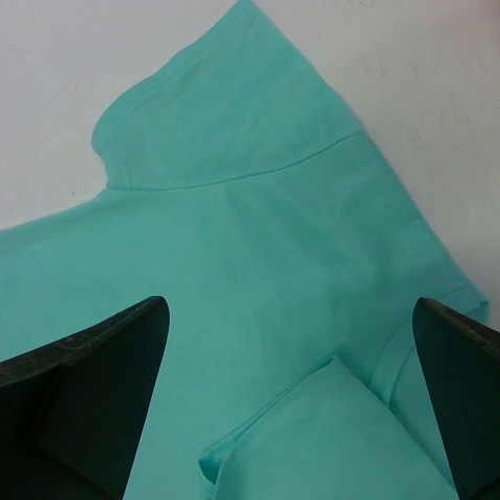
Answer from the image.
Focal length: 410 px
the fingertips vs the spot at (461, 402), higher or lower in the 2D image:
higher
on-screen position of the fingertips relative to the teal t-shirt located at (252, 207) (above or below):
below
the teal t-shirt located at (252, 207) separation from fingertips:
14.3 cm
